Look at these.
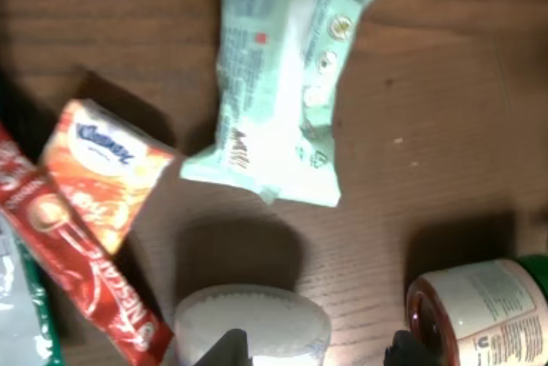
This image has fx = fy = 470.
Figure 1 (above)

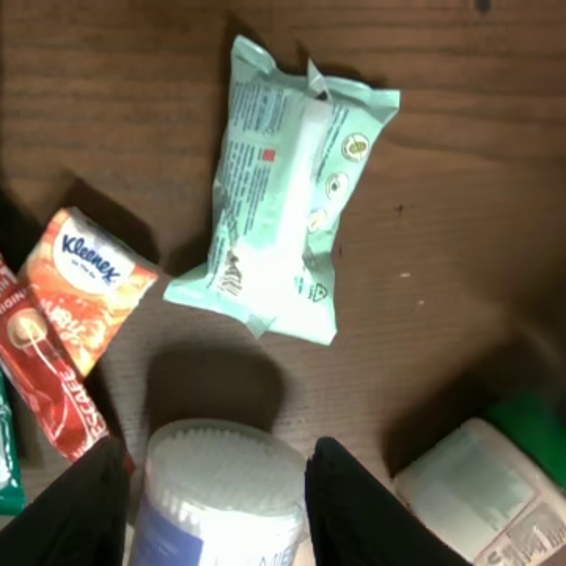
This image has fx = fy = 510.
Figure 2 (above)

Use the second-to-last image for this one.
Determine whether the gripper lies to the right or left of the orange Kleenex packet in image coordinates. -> right
